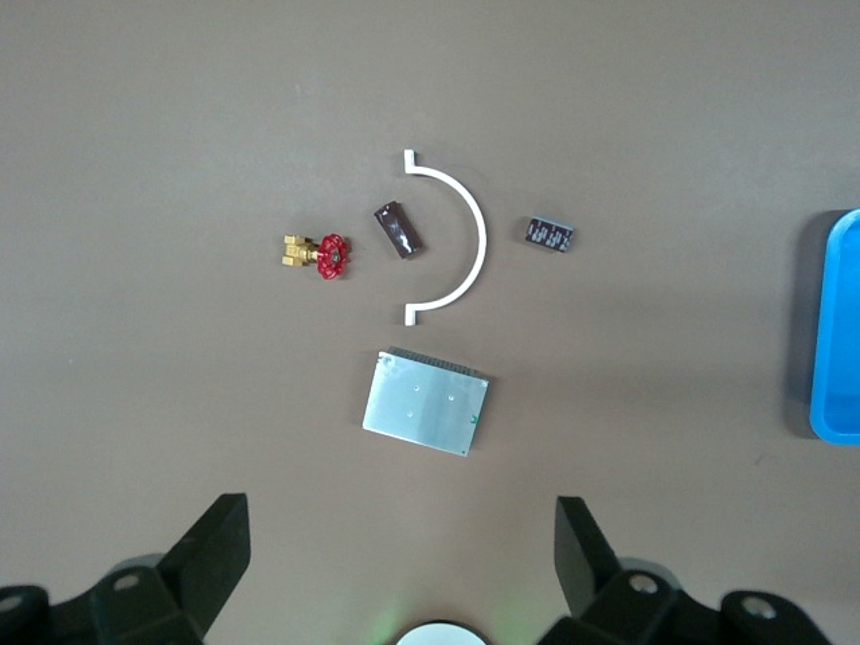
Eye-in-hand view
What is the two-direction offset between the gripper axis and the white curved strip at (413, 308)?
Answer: Move 15 millimetres left and 46 millimetres up.
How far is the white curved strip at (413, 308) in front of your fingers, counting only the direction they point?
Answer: 446 millimetres ahead.
